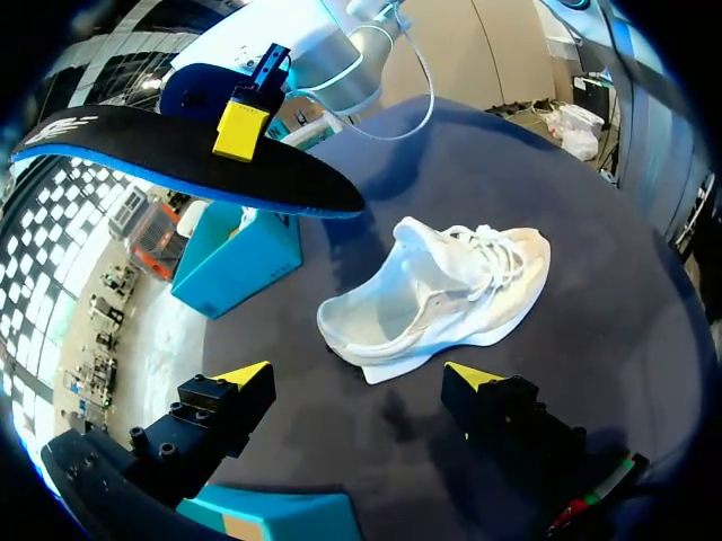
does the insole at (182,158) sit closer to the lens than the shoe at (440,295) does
yes
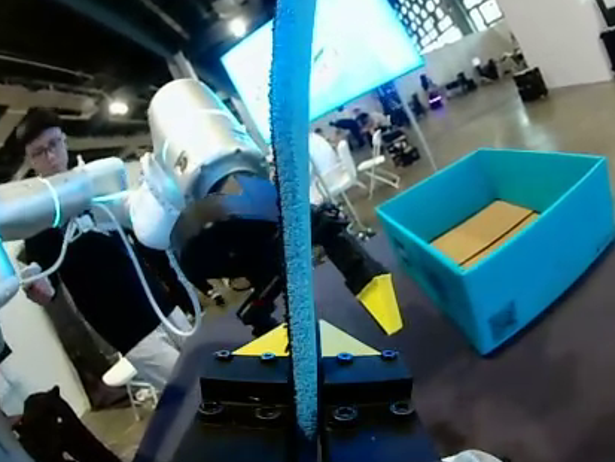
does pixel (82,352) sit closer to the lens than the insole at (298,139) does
no
